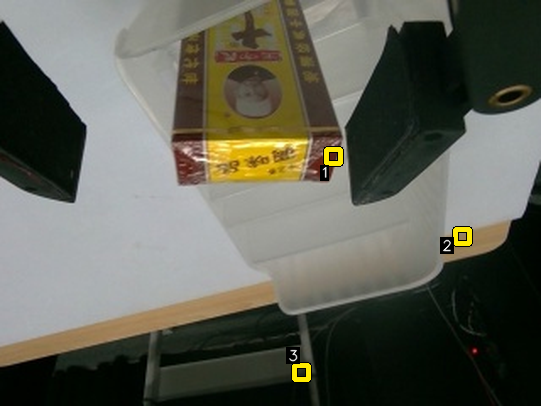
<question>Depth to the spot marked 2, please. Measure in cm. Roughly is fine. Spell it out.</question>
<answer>forty-four centimetres</answer>
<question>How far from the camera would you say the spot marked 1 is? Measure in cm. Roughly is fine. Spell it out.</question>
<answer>fourteen centimetres</answer>
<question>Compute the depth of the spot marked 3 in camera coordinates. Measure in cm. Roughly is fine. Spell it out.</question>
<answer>one hundred forty-seven centimetres</answer>
